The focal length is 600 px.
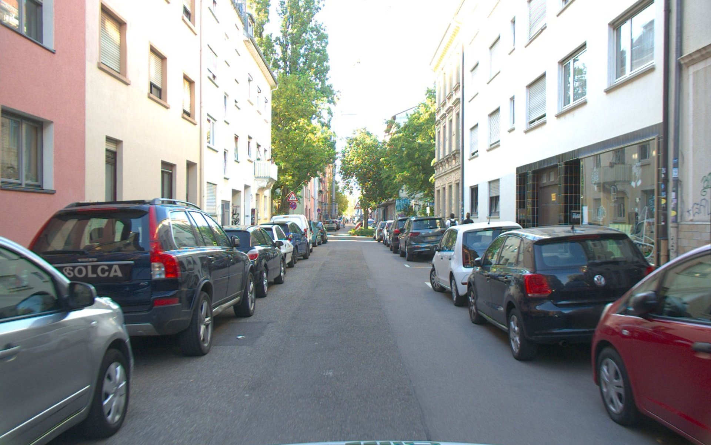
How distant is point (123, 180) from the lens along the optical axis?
52.4 feet

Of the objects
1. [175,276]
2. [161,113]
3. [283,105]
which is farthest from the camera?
[283,105]

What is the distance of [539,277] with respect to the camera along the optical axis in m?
6.48

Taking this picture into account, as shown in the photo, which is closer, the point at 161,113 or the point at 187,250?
the point at 187,250

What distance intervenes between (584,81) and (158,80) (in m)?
12.8

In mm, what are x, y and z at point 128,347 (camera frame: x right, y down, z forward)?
(-1829, 960, 4704)

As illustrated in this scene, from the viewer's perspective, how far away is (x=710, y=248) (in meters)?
3.90

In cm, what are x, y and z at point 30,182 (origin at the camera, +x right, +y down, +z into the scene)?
(-664, -70, 1199)

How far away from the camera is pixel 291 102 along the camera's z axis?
52452 mm

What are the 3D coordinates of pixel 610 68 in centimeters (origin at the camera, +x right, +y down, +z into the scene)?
(568, -327, 1366)

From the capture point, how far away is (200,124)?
77.7ft

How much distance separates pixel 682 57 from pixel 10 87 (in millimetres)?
11770

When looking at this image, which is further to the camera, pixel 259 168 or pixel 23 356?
pixel 259 168

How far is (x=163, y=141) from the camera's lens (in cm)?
1906

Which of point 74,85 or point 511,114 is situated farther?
point 511,114

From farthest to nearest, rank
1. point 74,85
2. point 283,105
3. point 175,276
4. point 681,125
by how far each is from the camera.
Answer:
point 283,105, point 74,85, point 681,125, point 175,276

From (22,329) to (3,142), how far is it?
868 cm

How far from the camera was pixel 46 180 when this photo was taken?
1214 cm

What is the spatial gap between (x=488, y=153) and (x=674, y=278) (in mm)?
21963

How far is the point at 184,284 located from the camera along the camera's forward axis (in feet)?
20.8

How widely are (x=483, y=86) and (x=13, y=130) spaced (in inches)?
775

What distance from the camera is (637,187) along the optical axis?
13.5 metres

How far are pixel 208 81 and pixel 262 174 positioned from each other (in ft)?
43.0
